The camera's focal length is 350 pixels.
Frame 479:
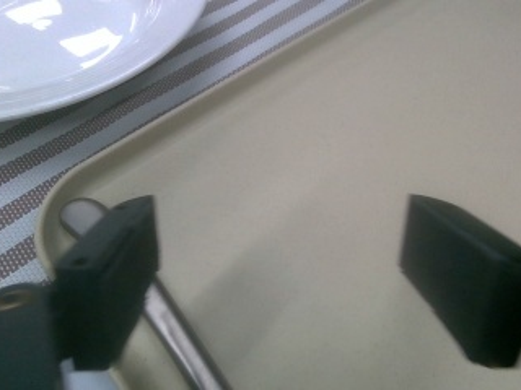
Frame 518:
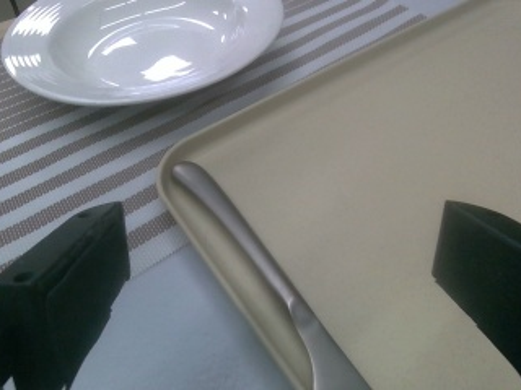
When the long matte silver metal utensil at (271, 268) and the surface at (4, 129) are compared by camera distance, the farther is the surface at (4, 129).
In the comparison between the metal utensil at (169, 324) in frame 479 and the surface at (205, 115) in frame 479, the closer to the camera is the metal utensil at (169, 324) in frame 479.
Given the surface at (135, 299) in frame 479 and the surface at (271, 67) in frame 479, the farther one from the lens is the surface at (271, 67) in frame 479.
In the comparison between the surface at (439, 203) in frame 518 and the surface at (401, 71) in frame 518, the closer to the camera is the surface at (439, 203) in frame 518.
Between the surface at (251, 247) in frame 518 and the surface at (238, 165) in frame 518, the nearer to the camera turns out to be the surface at (251, 247) in frame 518.
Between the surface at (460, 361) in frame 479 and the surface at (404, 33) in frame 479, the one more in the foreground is the surface at (460, 361) in frame 479.
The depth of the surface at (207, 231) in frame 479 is 0.16 metres.
